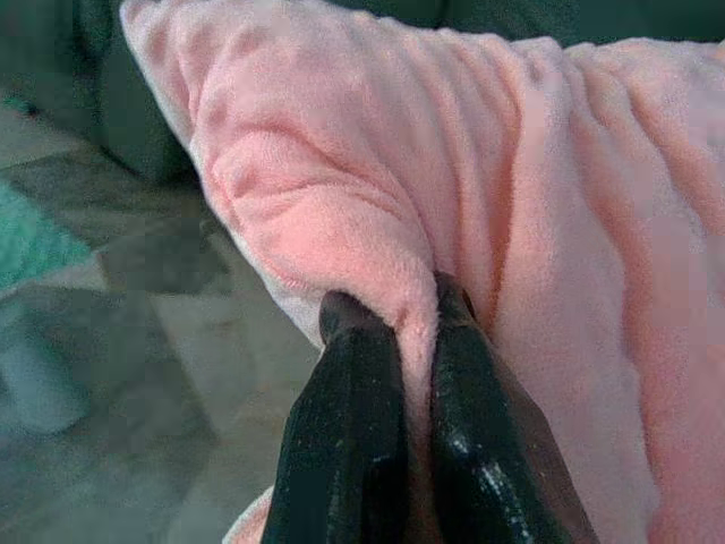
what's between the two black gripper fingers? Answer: a fold of the pink cloth
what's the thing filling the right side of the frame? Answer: pink fuzzy fabric
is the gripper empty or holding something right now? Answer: It's holding something, with a fold pinched between its jaws.
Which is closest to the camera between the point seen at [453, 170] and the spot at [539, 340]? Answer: spot at [539, 340]
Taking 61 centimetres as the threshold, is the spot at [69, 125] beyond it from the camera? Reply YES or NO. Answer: YES
